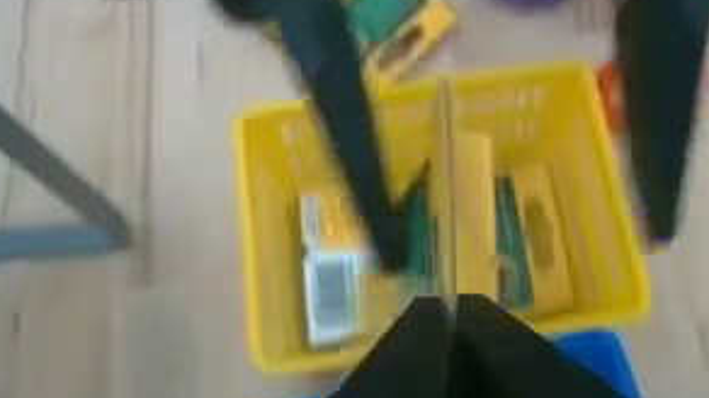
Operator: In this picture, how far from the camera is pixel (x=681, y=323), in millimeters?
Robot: 343mm
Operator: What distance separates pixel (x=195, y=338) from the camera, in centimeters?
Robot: 36.2cm
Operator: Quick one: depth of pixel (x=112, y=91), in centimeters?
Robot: 41.4cm
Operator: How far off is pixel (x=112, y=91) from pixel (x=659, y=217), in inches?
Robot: 13.1in
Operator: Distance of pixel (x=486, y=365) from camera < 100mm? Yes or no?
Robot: Yes
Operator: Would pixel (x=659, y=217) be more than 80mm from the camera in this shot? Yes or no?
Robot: Yes
